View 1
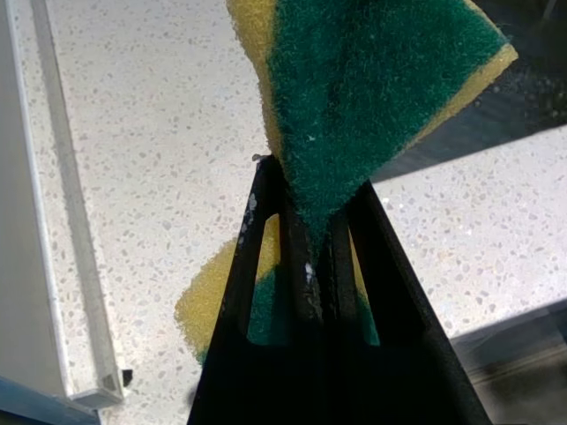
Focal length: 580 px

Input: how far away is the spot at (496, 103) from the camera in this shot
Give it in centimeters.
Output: Its depth is about 64.5 cm.
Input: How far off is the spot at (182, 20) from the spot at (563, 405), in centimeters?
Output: It comes to 98.3 cm.
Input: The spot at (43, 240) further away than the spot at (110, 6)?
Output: No.
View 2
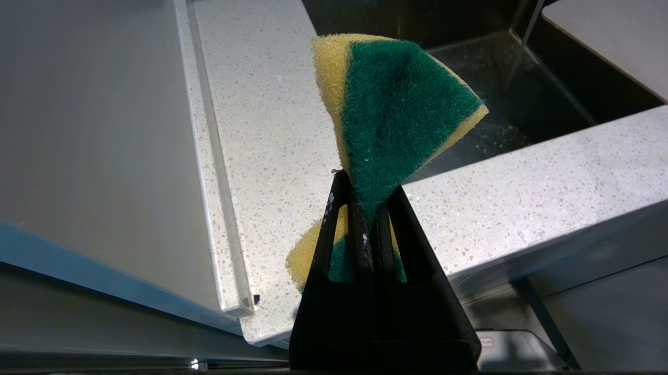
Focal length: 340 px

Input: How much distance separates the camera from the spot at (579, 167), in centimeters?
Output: It's roughly 36.0 cm from the lens.
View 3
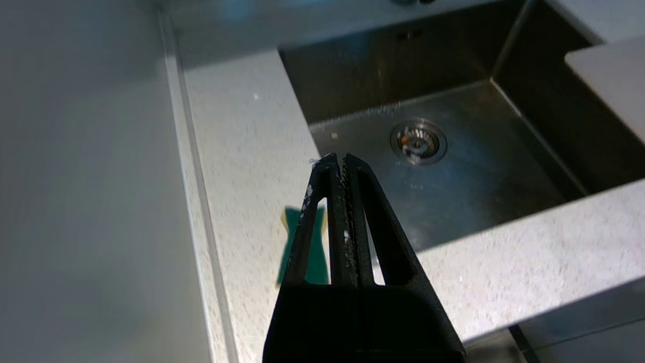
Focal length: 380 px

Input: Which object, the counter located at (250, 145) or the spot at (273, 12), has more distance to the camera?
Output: It's the spot at (273, 12).
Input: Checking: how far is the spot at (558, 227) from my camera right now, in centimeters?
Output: About 45.1 cm.
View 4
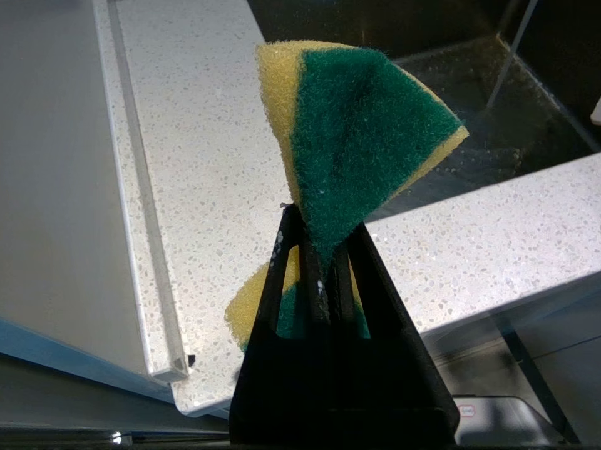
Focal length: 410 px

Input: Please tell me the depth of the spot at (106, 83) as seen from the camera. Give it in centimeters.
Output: Depth: 36.1 cm.
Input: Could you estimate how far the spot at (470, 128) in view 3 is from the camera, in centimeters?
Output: 80.2 cm.
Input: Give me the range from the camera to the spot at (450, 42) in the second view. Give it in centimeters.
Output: Roughly 73.1 cm from the viewpoint.
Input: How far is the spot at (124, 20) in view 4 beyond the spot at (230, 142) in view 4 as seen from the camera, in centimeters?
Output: 7.2 cm.
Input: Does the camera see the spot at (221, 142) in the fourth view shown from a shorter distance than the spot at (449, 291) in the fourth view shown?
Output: No.
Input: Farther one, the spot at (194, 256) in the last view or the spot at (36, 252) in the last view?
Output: The spot at (194, 256) in the last view, by depth.
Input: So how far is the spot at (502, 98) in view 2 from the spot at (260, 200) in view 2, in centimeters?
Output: My estimate is 56.9 cm.
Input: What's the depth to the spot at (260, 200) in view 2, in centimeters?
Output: Estimated at 35.1 cm.
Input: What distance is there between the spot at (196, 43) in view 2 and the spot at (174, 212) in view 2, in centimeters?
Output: Close to 28.6 cm.
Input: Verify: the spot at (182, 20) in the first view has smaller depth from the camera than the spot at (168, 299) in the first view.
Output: No.
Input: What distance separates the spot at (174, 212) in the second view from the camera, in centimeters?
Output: Close to 22.4 cm.
